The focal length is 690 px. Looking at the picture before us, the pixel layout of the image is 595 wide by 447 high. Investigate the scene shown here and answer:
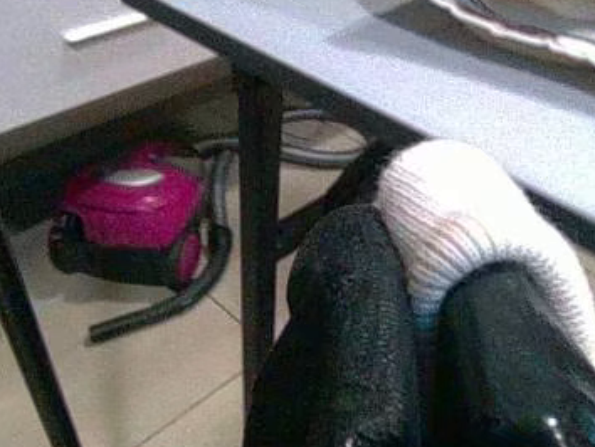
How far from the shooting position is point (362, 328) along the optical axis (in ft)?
0.22

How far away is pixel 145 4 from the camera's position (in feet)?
1.40

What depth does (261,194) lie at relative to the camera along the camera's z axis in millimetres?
569

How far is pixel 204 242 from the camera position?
1216 millimetres

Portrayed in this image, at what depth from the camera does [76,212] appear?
1.18m

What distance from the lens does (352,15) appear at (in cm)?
39.2

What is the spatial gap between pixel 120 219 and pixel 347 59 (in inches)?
33.77

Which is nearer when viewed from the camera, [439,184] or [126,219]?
[439,184]

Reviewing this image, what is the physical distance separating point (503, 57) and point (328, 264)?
305 millimetres

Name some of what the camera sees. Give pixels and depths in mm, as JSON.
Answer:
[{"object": "pink appliance", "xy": [136, 205], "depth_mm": 1137}]

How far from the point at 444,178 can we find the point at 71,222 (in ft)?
3.84

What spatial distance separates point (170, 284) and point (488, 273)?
44.30 inches

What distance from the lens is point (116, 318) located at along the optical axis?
1.10 meters

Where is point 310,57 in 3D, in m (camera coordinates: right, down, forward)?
(0.007, -0.086, 0.353)

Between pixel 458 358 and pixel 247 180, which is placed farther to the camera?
pixel 247 180

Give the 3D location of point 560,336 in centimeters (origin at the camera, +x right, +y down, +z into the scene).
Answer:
(2.6, 1.1, 6.5)

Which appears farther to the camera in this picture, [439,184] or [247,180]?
[247,180]

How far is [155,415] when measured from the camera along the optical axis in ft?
3.22
